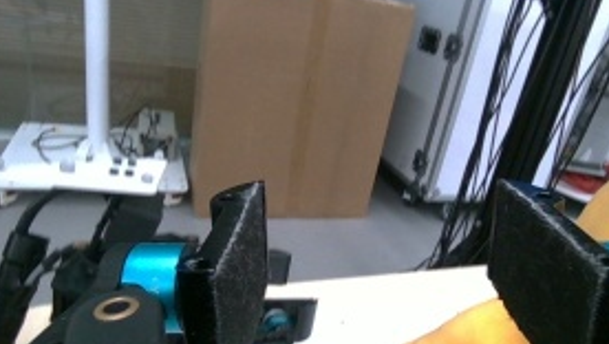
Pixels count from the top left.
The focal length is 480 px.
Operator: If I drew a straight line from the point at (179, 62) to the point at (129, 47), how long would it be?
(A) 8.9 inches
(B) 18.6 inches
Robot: A
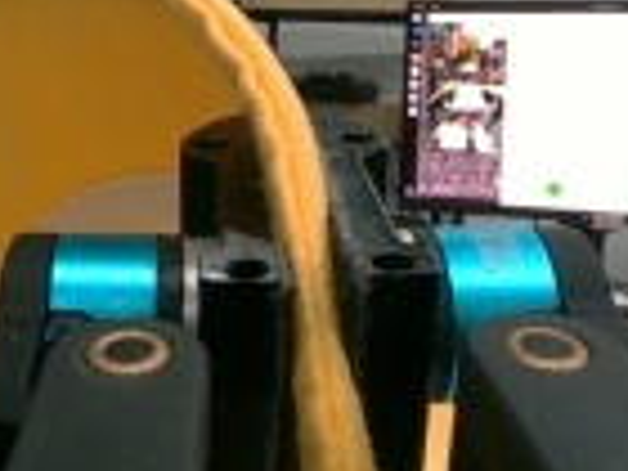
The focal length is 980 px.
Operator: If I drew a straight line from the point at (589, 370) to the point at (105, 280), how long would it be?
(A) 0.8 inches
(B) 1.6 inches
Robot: B
